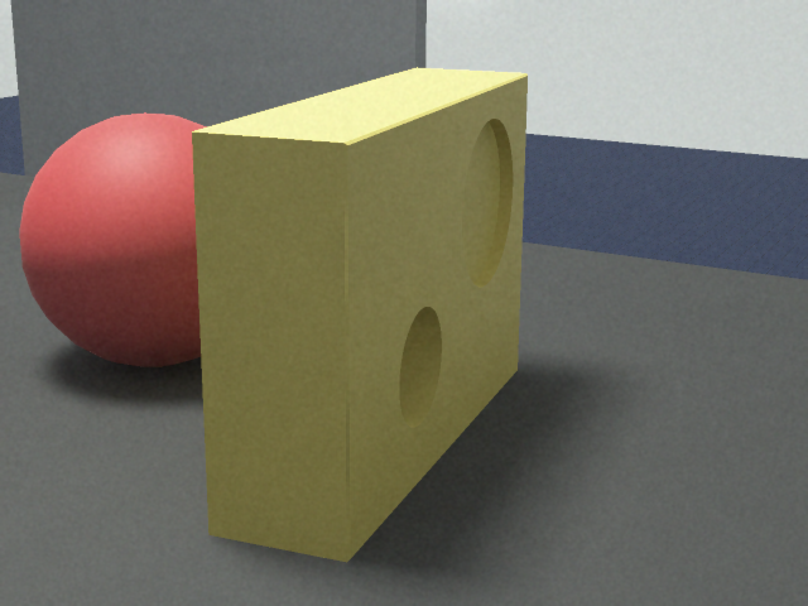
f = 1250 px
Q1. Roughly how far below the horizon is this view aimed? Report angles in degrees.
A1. 17 degrees

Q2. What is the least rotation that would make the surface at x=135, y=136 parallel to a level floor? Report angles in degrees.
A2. 24 degrees

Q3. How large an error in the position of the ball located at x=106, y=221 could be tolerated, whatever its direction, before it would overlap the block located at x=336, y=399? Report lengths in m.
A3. 0.031 m

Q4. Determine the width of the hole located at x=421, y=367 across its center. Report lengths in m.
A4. 0.025 m

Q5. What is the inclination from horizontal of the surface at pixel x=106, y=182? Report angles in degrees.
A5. 50 degrees

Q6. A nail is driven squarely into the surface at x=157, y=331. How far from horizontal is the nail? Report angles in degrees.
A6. 27 degrees

